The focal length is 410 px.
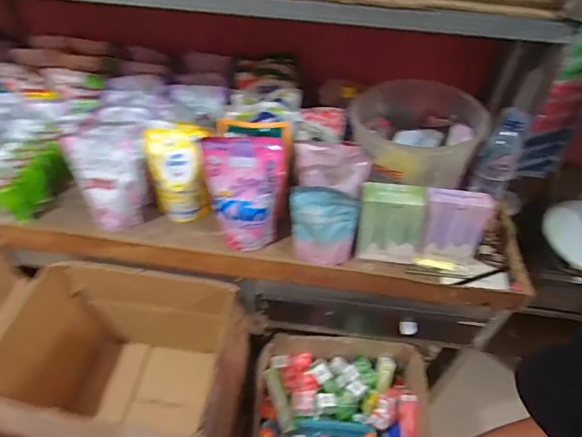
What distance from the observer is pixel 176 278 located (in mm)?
791

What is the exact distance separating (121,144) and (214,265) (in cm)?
29.2

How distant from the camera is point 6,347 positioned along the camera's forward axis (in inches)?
31.99

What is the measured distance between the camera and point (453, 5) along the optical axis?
1.990ft

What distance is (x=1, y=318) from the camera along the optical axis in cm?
104.0

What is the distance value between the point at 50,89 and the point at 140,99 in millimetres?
251

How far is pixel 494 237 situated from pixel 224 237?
0.563 meters

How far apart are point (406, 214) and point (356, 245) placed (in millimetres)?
118

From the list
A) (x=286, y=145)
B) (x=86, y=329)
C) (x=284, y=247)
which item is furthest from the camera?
(x=86, y=329)

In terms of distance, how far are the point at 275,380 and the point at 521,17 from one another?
0.840 m

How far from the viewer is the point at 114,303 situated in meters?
0.881

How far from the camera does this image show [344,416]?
3.037 feet

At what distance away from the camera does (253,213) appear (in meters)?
0.767

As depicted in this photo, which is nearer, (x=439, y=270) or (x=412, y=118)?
(x=439, y=270)

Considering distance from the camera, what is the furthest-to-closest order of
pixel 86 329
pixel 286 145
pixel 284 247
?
pixel 86 329, pixel 284 247, pixel 286 145

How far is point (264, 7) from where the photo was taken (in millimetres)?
637

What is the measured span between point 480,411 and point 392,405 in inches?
35.45

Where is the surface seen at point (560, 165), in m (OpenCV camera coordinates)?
(0.711, -0.140, 1.082)

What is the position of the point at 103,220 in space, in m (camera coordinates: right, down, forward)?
(-0.377, 0.005, 0.825)

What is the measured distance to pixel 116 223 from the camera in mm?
831

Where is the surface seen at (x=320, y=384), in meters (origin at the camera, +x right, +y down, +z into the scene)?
(0.069, 0.386, 0.953)

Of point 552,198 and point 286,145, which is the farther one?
point 552,198
